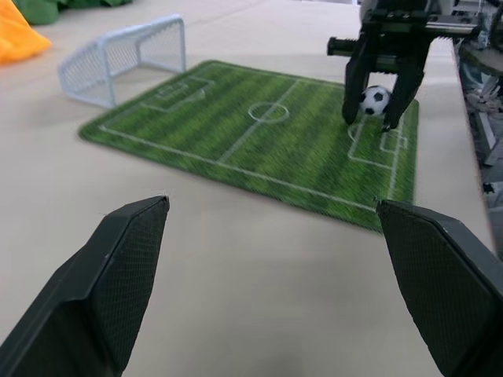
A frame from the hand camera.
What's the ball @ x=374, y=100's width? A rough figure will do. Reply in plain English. About 2 cm.
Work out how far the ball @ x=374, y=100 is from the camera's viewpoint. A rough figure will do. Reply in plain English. I'd estimate 24 cm.
